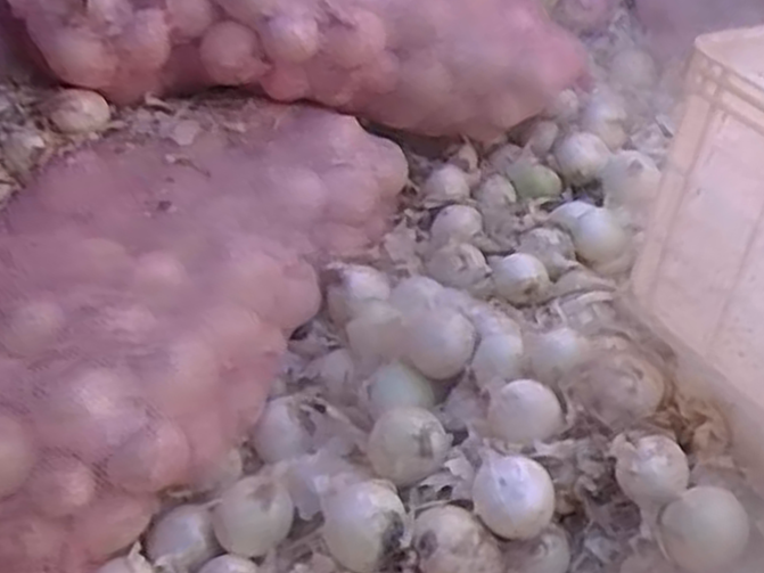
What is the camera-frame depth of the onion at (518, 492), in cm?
88.4
